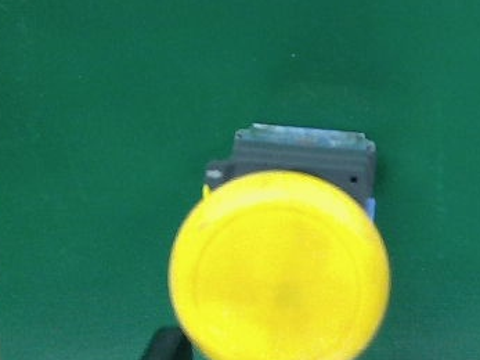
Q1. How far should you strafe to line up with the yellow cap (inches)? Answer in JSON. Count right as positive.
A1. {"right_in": -0.9}

